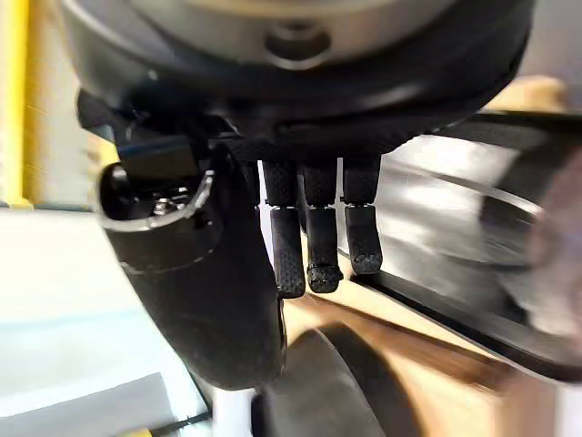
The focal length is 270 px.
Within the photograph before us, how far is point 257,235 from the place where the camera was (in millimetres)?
73

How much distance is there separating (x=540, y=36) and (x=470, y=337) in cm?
17.0

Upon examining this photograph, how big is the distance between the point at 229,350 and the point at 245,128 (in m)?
0.06

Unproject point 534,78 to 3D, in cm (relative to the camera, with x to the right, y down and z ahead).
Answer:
(13.6, -8.2, 15.2)

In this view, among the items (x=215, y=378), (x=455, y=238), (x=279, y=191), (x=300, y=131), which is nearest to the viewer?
(x=300, y=131)

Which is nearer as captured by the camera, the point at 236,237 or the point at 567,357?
the point at 236,237

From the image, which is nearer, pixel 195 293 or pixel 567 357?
pixel 195 293

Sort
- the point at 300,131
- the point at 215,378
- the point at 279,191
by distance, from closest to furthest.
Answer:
the point at 300,131, the point at 215,378, the point at 279,191

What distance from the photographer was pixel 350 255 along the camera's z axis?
0.438 ft

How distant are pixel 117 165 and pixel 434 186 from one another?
189mm

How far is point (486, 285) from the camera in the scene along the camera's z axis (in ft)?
0.57

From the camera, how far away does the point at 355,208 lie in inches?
5.23

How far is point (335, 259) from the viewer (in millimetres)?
136

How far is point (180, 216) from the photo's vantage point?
0.05 m

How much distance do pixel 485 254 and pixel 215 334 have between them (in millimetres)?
173

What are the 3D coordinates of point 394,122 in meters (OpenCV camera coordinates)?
(0.023, -0.023, 0.060)

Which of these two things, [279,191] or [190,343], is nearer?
[190,343]

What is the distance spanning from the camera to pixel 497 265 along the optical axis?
6.65 inches

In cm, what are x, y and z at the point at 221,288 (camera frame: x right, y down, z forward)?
(-1.7, 1.5, 6.8)

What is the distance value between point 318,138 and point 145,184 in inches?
1.58

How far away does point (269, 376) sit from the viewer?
0.10 m

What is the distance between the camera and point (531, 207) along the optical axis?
15.6 cm

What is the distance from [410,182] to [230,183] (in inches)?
6.72
